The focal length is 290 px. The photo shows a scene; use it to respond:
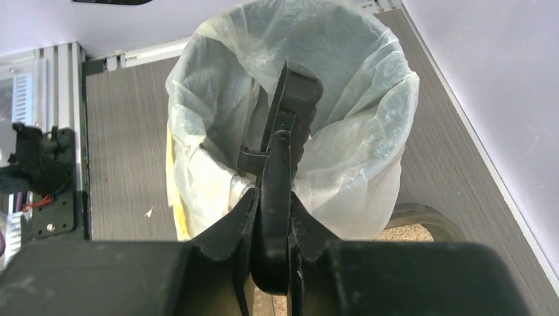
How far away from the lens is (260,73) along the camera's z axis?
35.2cm

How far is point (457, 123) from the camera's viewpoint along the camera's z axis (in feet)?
1.76

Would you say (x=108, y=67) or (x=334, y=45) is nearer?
(x=334, y=45)

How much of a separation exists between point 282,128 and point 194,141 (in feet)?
0.33

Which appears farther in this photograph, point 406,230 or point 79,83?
point 79,83

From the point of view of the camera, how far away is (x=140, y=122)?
549mm

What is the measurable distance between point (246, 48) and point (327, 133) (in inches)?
5.22

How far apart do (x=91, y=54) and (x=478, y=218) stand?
854mm

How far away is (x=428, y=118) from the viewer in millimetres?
543

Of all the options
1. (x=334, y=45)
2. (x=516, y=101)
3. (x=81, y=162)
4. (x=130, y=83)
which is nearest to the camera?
(x=334, y=45)

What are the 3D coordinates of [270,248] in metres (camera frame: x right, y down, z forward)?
(-0.002, 0.029, 0.096)

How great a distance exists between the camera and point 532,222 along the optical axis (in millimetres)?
471

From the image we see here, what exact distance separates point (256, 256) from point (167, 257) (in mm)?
68

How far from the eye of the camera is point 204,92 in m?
0.29

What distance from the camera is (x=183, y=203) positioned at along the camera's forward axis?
287mm

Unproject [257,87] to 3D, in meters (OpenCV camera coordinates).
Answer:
(-0.024, -0.096, 0.370)

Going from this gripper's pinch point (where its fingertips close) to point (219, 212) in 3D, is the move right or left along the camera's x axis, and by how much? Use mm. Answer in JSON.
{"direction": "left", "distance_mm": 47}

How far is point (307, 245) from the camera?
77 mm

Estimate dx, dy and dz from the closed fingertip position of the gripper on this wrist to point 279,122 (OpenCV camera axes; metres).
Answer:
(0.005, -0.043, 0.033)

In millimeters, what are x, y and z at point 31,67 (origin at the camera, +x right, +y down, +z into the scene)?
(-513, -198, 591)

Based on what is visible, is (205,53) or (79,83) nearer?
(205,53)

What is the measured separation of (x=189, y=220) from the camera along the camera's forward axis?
288 millimetres

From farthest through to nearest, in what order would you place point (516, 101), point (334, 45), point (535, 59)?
point (516, 101), point (535, 59), point (334, 45)

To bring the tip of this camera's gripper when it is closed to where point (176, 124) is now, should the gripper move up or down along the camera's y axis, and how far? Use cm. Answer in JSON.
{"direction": "up", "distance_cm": 5.2}

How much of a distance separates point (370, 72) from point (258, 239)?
254 millimetres

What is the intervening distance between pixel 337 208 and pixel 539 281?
0.44 m

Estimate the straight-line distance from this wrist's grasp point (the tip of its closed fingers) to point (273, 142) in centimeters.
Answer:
3.5
